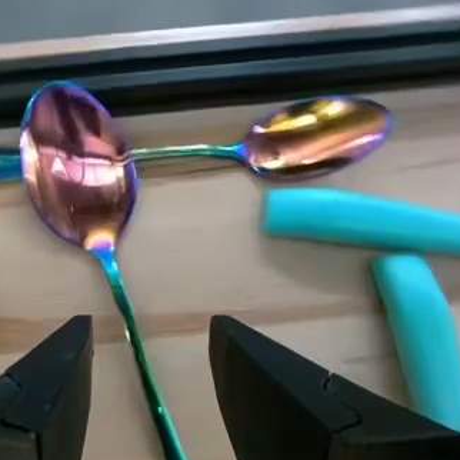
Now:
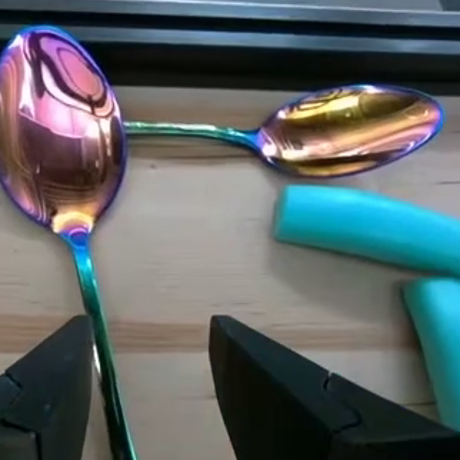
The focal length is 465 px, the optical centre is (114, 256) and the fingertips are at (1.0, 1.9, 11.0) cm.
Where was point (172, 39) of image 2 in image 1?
[163, 78]
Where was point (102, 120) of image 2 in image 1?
[115, 163]
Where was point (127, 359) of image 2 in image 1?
[157, 343]
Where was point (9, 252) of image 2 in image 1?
[52, 270]
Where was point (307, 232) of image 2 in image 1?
[290, 227]
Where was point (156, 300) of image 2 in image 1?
[174, 295]
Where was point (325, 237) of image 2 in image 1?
[304, 230]
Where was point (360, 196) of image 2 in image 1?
[328, 193]
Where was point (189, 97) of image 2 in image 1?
[185, 120]
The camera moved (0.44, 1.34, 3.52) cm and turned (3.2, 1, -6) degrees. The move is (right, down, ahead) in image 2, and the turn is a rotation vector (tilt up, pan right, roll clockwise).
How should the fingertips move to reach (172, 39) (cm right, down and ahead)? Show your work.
Match in image 1: (163, 78)
Lens distortion: small
With the camera's turn undone = (163, 78) rotated by (-3.2, -1, 6) degrees = (171, 113)
Parallax in y = 113 - 39 = 74 px
Pixels from centre = 113 - 256 = -143 px
Depth = (focal length · move down - pixels from centre · move ahead) / parallax = (465 · 1.34 - (-143) · 3.52) / 74 = (623.1 - (-503.36)) / 74 = 1126.46 / 74 = 15.2 cm
Right of the camera = (x - centre x) · depth / focal length = (172 - 114) · 15.2 / 465 = 1.9 cm
Down from the camera = (y - centre y) · depth / focal length = (39 - 256) · 15.2 / 465 = -7.1 cm
From the fingertips = (right, down, depth) - fingertips = (1.9, -7.1, 15.2) - (1.0, 1.9, 11.0) = (0.9, -9.0, 4.2) cm
Would the fingertips close on that exact spot? no
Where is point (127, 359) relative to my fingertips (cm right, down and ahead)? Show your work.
Match in image 1: (157, 343)
Lens distortion: small
With the camera's turn undone = (157, 343) rotated by (-3.2, -1, 6) degrees = (139, 374)
Parallax in y = 374 - 359 = 15 px
Pixels from centre = 374 - 256 = 118 px
Depth = (focal length · move down - pixels from centre · move ahead) / parallax = (465 · 1.34 - 118 · 3.52) / 15 = (623.1 - 415.36) / 15 = 207.74 / 15 = 13.8 cm
Right of the camera = (x - centre x) · depth / focal length = (127 - 114) · 13.8 / 465 = 0.4 cm
Down from the camera = (y - centre y) · depth / focal length = (359 - 256) · 13.8 / 465 = 3.1 cm
From the fingertips = (right, down, depth) - fingertips = (0.4, 3.1, 13.8) - (1.0, 1.9, 11.0) = (-0.6, 1.2, 2.8) cm
Would the fingertips close on that exact spot? no
